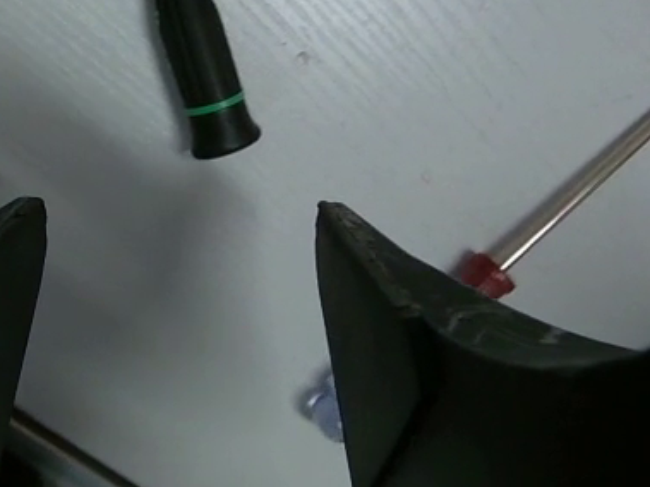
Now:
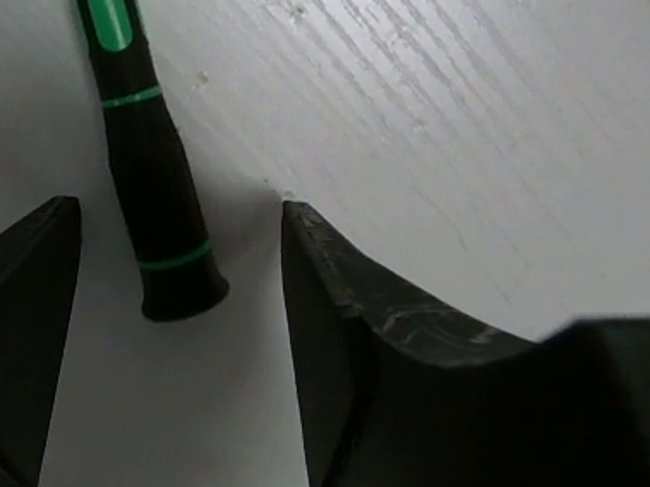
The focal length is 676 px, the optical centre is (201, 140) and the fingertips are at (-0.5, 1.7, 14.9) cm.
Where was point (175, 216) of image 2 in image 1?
[214, 72]
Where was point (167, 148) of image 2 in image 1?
[204, 13]
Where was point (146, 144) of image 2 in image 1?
[187, 10]
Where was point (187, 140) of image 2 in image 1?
[220, 6]
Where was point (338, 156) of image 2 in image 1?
[342, 19]
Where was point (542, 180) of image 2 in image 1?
[509, 35]
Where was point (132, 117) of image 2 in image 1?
out of view
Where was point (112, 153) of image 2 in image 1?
[160, 18]
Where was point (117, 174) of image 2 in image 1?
[164, 34]
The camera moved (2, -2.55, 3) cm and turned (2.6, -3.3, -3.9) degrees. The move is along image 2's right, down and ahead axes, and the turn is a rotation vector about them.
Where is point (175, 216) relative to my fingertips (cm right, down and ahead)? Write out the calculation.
Match in image 1: (214, 72)
Lens distortion: small
Without the rotation = (214, 72) rotated by (-2.6, 3.3, 3.9) degrees = (256, 105)
Parallax in y = 105 − 216 = -111 px
Pixels from centre = 105 − 140 = -35 px
Depth = (focal length × move down − pixels from centre × move ahead) ÷ parallax = (676 × (-2.55) − (-35) × 3) ÷ (-111) = (-1723.8 − (-105)) ÷ (-111) = -1618.8 ÷ (-111) = 14.6 cm
Right of the camera = (x − centre x) × depth ÷ focal length = (175 − 201) × 14.6 ÷ 676 = -0.6 cm
Down from the camera = (y − centre y) × depth ÷ focal length = (216 − 140) × 14.6 ÷ 676 = 1.6 cm
Offset = (right, down, depth) − fingertips = (-0.6, 1.6, 14.6) − (-0.5, 1.7, 14.9) = (-0.1, -0.1, -0.3) cm
Between the fingers? yes
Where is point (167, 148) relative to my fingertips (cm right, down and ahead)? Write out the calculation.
Match in image 1: (204, 13)
Lens distortion: small
Without the rotation = (204, 13) rotated by (-2.6, 3.3, 3.9) degrees = (250, 46)
Parallax in y = 46 − 148 = -102 px
Pixels from centre = 46 − 140 = -94 px
Depth = (focal length × move down − pixels from centre × move ahead) ÷ parallax = (676 × (-2.55) − (-94) × 3) ÷ (-102) = (-1723.8 − (-282)) ÷ (-102) = -1441.8 ÷ (-102) = 14.1 cm
Right of the camera = (x − centre x) × depth ÷ focal length = (167 − 201) × 14.1 ÷ 676 = -0.7 cm
Down from the camera = (y − centre y) × depth ÷ focal length = (148 − 140) × 14.1 ÷ 676 = 0.2 cm
Offset = (right, down, depth) − fingertips = (-0.7, 0.2, 14.1) − (-0.5, 1.7, 14.9) = (-0.2, -1.5, -0.8) cm
Between the fingers? maybe
